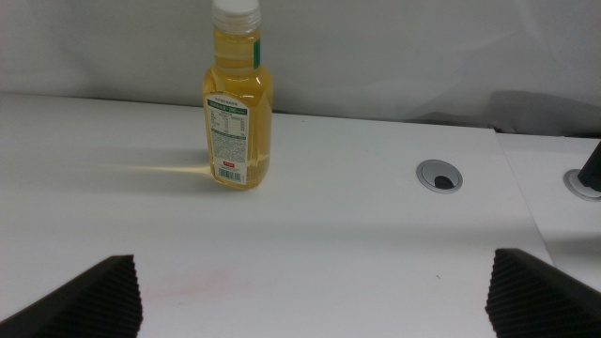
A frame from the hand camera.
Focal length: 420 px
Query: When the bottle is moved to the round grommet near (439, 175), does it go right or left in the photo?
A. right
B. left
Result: A.
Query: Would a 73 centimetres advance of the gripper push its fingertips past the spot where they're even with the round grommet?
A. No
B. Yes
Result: B.
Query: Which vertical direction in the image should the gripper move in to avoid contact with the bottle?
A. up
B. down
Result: B.
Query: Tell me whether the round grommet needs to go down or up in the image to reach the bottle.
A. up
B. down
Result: A.
